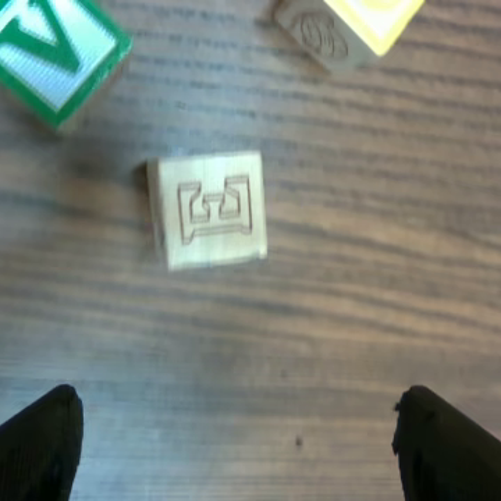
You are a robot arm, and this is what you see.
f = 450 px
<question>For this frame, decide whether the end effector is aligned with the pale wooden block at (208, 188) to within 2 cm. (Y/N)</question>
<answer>N.</answer>
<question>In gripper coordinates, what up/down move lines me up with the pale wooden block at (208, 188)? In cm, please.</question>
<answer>The gripper should go 3 cm up.</answer>
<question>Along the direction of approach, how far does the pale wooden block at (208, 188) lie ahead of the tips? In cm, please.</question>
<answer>5 cm or so.</answer>
